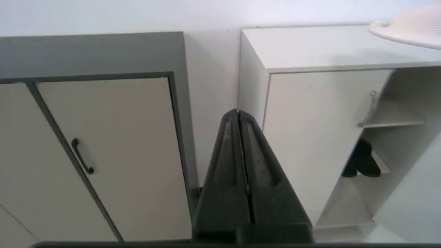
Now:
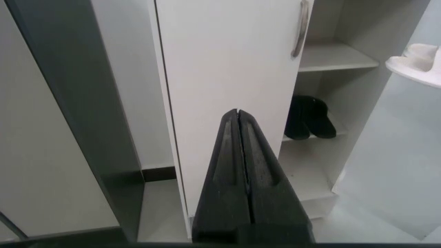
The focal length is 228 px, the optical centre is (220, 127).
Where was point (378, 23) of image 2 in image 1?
[427, 87]
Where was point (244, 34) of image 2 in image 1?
[323, 111]
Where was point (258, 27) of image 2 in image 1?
[335, 107]
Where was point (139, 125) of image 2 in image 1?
[204, 151]
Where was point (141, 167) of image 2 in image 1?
[199, 185]
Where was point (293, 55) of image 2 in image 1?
[359, 126]
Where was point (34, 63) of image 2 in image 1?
[172, 129]
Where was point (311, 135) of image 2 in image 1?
[358, 173]
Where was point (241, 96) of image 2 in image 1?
[311, 149]
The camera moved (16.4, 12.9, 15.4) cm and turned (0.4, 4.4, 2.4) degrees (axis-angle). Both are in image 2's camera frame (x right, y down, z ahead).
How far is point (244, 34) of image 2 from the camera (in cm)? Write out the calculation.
In image 1: (323, 111)
Lens distortion: small
With the camera's turn undone = (323, 111) rotated by (-0.4, -4.4, -2.4) degrees = (302, 109)
Shift in y = 109 - 34 = 75 px
Pixels from centre = 109 - 127 = -18 px
Depth = (focal length · move down - pixels from centre · move ahead) / shift = (228 · 12.9 - (-18) · 15.4) / 75 = (2941.2 - (-277.2)) / 75 = 3218.4 / 75 = 42.9 cm
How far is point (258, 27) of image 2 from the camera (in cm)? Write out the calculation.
In image 1: (335, 107)
Lens distortion: small
With the camera's turn undone = (335, 107) rotated by (-0.4, -4.4, -2.4) degrees = (313, 105)
Shift in y = 105 - 27 = 78 px
Pixels from centre = 105 - 127 = -22 px
Depth = (focal length · move down - pixels from centre · move ahead) / shift = (228 · 12.9 - (-22) · 15.4) / 78 = (2941.2 - (-338.8)) / 78 = 3280 / 78 = 42.1 cm
